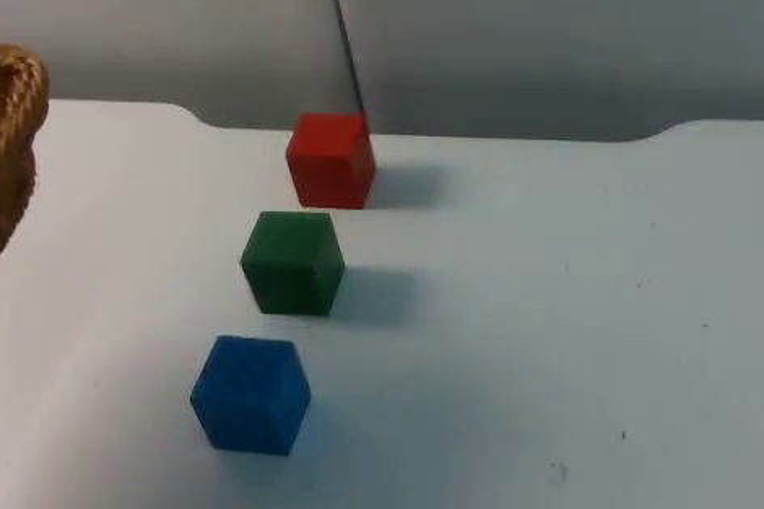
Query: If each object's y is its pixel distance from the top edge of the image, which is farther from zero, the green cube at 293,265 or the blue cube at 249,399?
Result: the blue cube
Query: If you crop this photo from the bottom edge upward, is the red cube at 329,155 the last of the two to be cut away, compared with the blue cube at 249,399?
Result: yes
